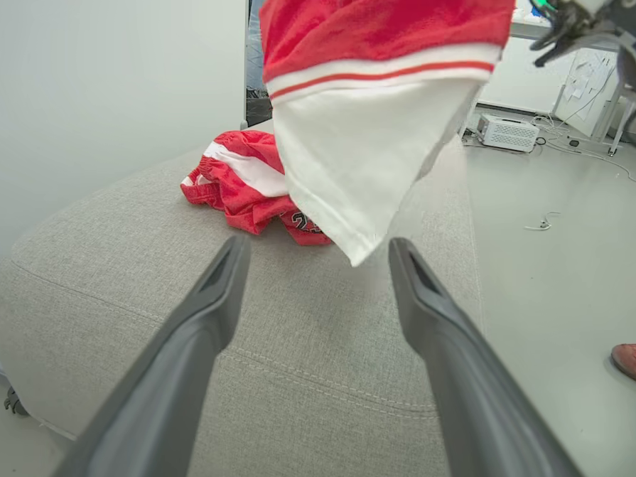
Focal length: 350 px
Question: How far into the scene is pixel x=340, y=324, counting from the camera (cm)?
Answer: 29.9 centimeters

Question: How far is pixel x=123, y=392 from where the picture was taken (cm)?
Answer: 5.9 centimeters

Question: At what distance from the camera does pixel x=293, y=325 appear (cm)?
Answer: 29.7 centimeters

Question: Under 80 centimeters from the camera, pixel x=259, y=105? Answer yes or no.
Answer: no

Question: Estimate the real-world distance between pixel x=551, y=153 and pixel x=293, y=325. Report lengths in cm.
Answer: 269.3 centimeters

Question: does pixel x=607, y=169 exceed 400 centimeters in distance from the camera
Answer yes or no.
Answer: no

